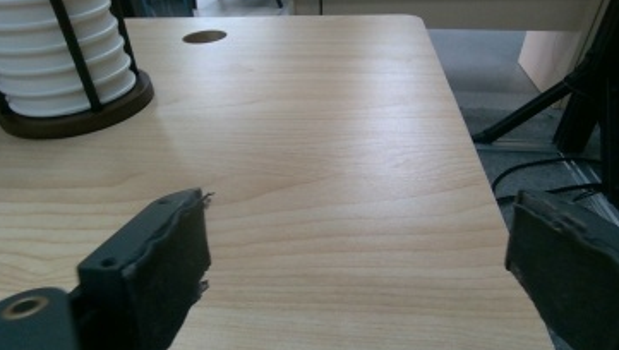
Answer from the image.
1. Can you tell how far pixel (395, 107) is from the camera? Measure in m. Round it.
0.27 m
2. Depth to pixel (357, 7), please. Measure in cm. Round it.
151 cm
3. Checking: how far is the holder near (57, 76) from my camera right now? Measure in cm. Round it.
25 cm
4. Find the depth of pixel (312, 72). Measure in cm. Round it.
33 cm
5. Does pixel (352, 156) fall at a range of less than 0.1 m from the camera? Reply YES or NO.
NO
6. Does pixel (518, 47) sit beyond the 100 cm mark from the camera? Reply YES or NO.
YES
